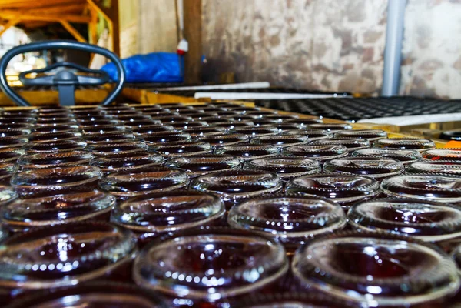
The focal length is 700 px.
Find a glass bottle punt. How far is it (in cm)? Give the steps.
Position in the image: (287, 218)
Edges: (229, 216), (344, 219)
Size in pixels = √((344 - 229)² + (219 - 216)²) = 115 px
True size ≈ 7.8 cm
Depth = focal length · true size / size in pixels = 700 · 7.8 / 115 = 47.5 cm
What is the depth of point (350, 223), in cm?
47.5
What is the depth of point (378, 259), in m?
0.46
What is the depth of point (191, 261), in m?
0.46
